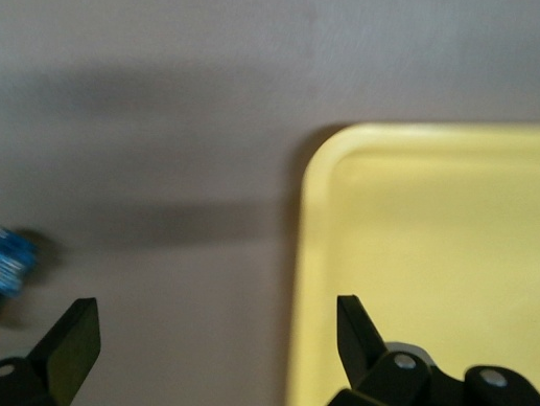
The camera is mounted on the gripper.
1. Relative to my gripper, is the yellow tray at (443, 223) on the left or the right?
right
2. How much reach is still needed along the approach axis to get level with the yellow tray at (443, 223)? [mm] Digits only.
118
